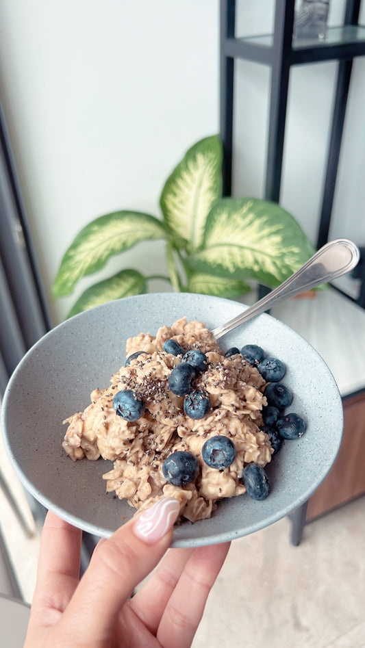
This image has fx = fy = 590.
I need the width of the oatmeal at (171,422). (in millimetres)
Answer: 102
What's the range from the camera to the oatmeal at (171,422) (millimetres)?
Answer: 290
